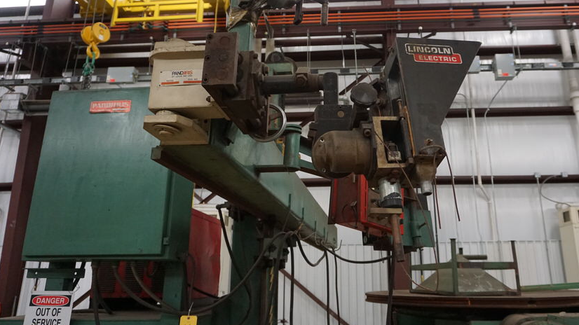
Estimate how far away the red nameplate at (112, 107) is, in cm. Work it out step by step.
Edges: (89, 107), (131, 106)
Real span: about 23.0 cm
Span in pixels = sqrt((131 - 89)^2 + (107 - 106)^2) = 42 px
Focal length: about 450 px
Depth = focal length * real span / span in pixels = 450 * 23.0 / 42 = 246.4 cm
